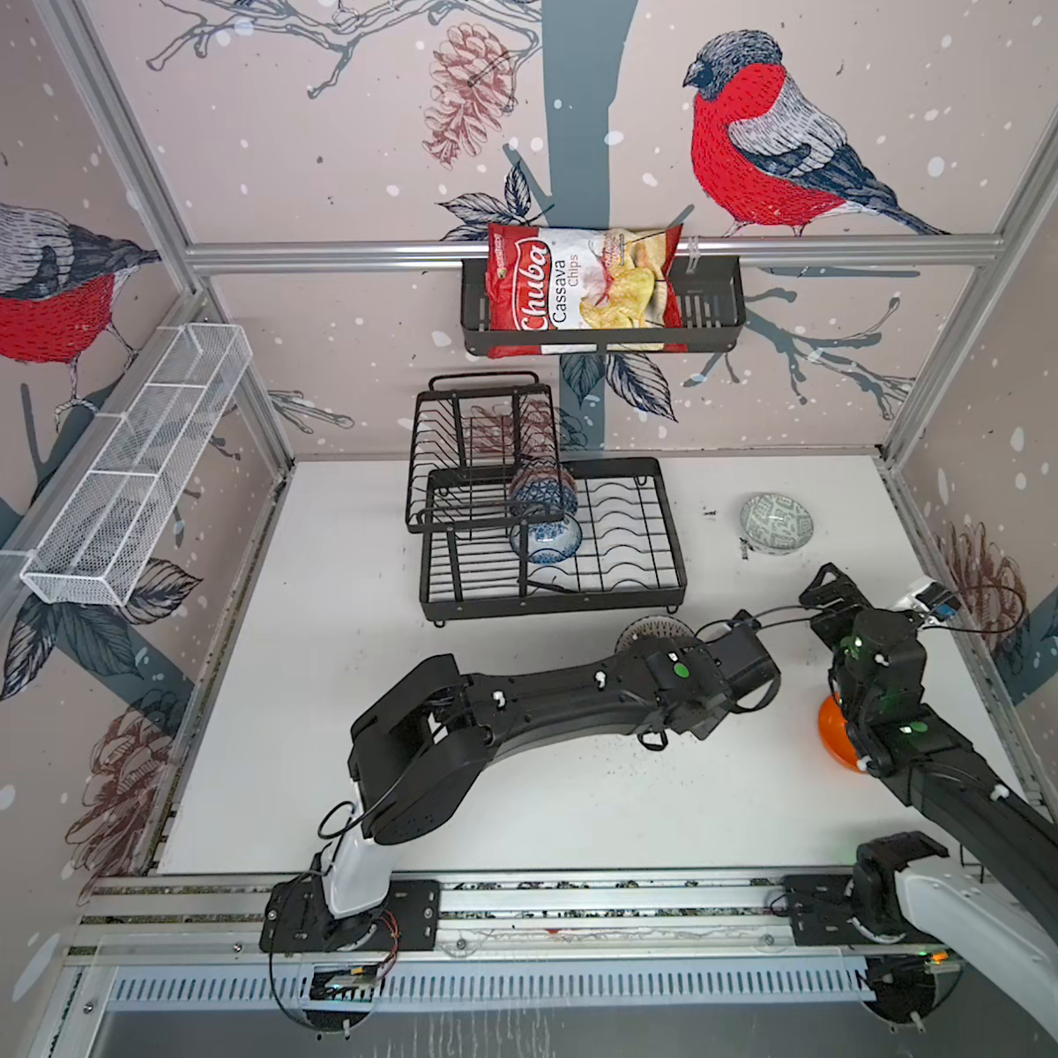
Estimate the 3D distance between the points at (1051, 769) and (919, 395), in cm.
63.7
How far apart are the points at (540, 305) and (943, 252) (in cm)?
61.9
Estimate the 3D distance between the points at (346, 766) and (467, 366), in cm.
77.5
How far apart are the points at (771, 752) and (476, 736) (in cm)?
56.3
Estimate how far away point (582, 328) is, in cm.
91.1
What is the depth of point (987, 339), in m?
1.043
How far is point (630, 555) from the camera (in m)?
1.081
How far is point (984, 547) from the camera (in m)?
1.025
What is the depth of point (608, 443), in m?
1.275
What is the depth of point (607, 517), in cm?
112.7
